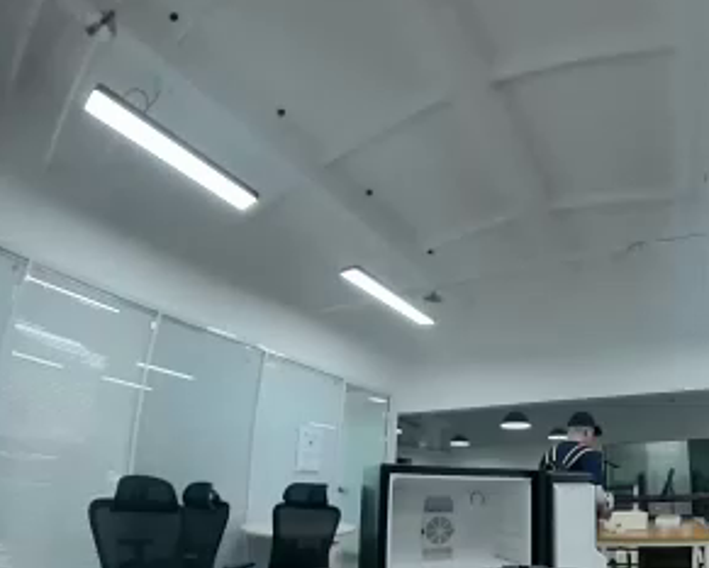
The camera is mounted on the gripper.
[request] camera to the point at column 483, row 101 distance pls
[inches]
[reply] ~104.4 inches
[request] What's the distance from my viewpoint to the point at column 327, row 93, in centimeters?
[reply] ~297.7 centimeters
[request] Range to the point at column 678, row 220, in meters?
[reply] ~2.753 meters
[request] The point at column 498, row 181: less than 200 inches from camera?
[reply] Yes
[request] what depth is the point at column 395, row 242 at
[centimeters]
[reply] ~418.1 centimeters
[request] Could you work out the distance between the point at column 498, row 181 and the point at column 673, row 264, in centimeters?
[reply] ~224.1 centimeters
